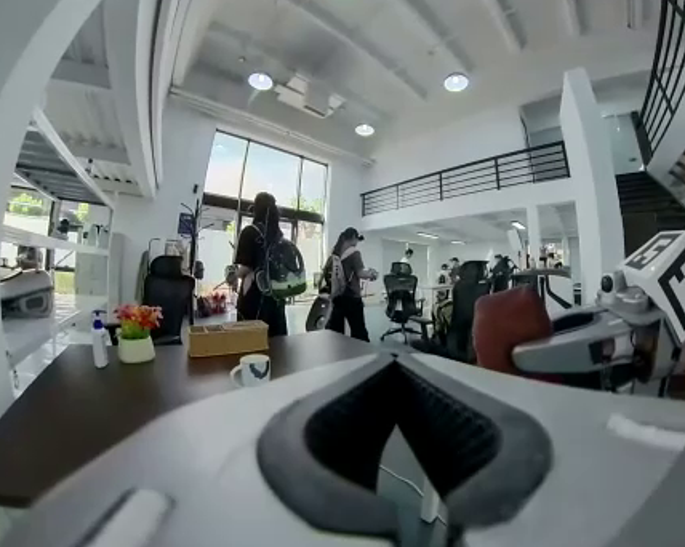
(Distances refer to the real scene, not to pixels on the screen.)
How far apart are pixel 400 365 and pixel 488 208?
5.680 metres

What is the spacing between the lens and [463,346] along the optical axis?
1.778m

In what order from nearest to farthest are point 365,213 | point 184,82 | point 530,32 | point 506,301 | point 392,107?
point 506,301, point 530,32, point 184,82, point 392,107, point 365,213

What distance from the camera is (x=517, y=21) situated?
2.546 m

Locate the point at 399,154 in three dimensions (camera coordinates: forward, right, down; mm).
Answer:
(6788, 1706, -3744)

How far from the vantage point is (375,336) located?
12.712 ft

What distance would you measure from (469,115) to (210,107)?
6.827 m

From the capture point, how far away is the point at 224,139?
5907 mm

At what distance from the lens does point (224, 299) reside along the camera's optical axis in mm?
5683

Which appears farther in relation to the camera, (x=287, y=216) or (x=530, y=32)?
(x=287, y=216)

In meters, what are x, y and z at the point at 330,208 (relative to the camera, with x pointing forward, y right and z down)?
(7.571, -0.420, -2.060)

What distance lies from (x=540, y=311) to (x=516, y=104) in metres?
6.384

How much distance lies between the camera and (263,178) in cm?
664.9

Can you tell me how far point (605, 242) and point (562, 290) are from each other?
1855 millimetres

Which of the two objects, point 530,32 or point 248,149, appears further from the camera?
point 248,149

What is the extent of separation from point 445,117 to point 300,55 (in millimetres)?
4195

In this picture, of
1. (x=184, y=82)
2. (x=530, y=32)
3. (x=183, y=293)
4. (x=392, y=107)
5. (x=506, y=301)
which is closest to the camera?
(x=506, y=301)

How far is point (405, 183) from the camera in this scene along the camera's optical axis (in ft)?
21.598

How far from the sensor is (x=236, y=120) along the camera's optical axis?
18.912 feet

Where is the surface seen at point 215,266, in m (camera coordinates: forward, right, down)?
(6.097, -3.286, -0.115)

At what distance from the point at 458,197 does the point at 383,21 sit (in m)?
4.529

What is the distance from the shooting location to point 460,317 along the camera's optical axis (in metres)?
1.743

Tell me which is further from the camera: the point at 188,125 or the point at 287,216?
the point at 287,216
